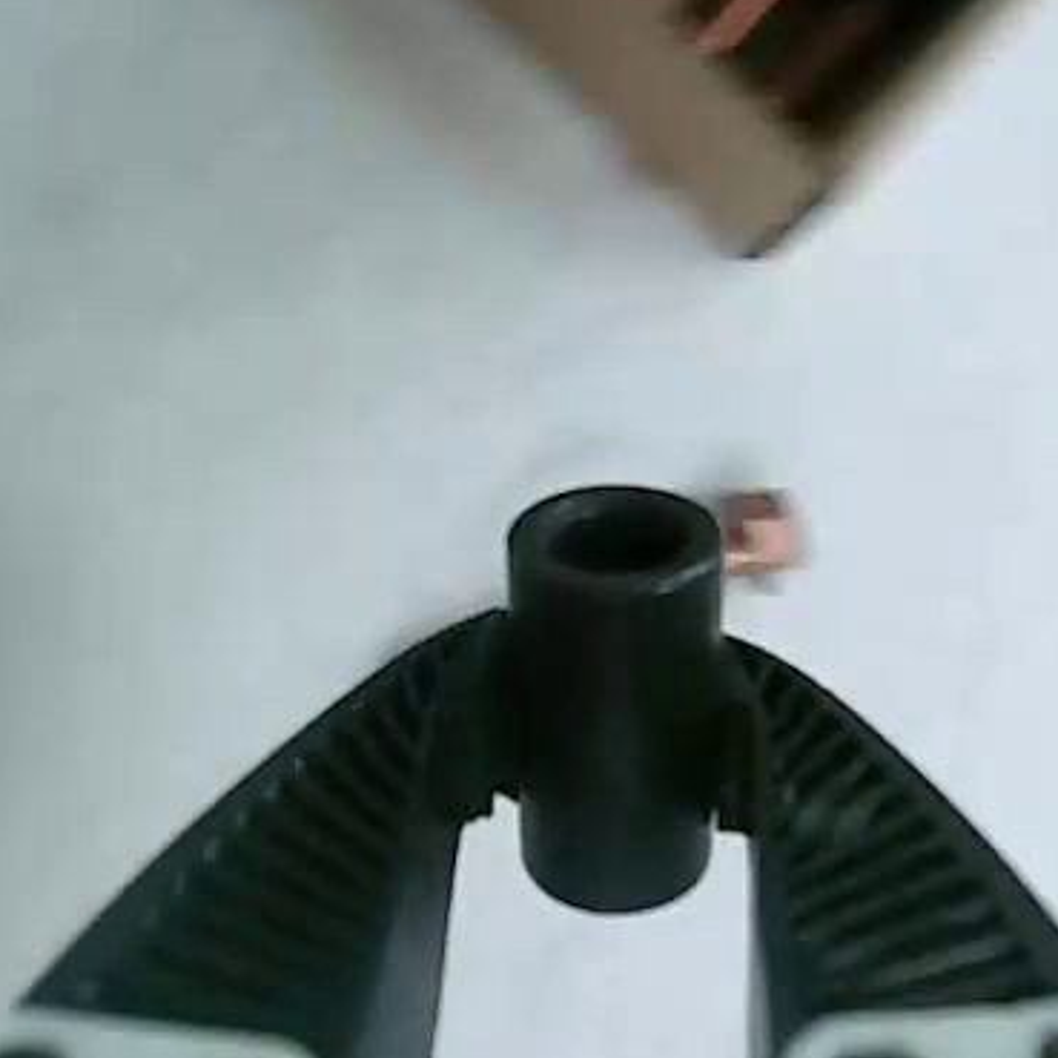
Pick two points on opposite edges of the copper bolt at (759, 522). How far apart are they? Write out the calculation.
Actual span ≈ 1.6 cm
Opposite edges: (753, 489), (770, 579)
Span in pixels = √((770 − 753)² + (579 − 489)²) = 92 px
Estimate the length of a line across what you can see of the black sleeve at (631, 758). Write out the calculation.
Actual span ≈ 4.4 cm
Opposite edges: (581, 488), (659, 905)
Span in pixels = √((659 − 581)² + (905 − 488)²) = 424 px
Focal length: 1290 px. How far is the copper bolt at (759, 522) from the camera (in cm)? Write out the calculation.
Depth = focal length × actual span / span in pixels = 1290 × 1.6 / 92 = 22.4 cm
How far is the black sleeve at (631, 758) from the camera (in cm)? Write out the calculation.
Depth = focal length × actual span / span in pixels = 1290 × 4.4 / 424 = 13.4 cm
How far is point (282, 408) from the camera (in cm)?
21.7
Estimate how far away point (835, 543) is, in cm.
22.9
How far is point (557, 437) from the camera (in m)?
0.222
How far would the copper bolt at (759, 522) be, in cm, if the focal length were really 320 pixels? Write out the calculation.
Depth = focal length × actual span / span in pixels = 320 × 1.6 / 92 = 5.6 cm
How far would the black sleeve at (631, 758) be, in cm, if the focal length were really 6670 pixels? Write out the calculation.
Depth = focal length × actual span / span in pixels = 6670 × 4.4 / 424 = 69.2 cm
